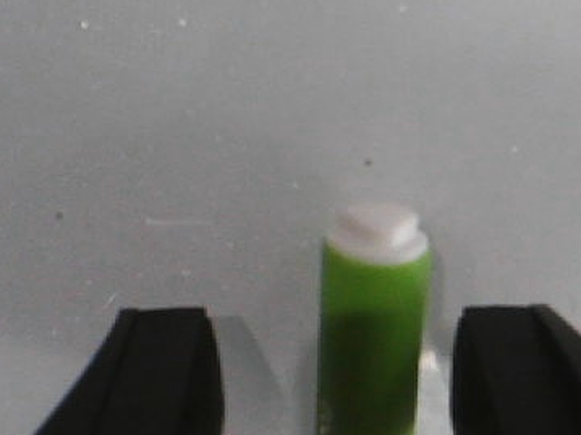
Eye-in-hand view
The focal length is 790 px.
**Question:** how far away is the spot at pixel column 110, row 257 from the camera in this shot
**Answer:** ~13.0 cm

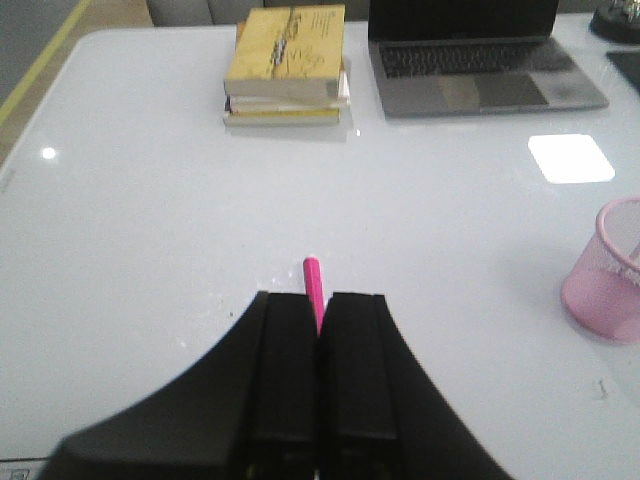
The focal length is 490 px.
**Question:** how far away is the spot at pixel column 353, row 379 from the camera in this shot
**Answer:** ~8.4 cm

